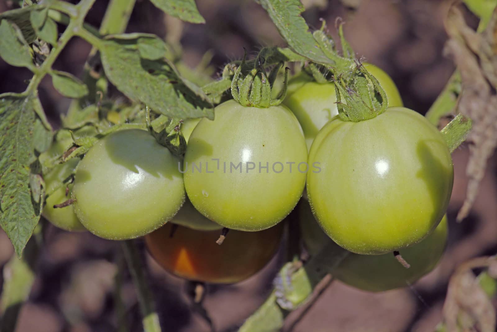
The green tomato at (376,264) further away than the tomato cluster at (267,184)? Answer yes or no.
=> Yes
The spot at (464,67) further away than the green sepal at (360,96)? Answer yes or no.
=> Yes
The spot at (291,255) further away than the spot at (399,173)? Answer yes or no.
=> Yes
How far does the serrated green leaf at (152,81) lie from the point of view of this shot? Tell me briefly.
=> Depth: 8.8 inches.
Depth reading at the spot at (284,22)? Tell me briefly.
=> 9.0 inches.
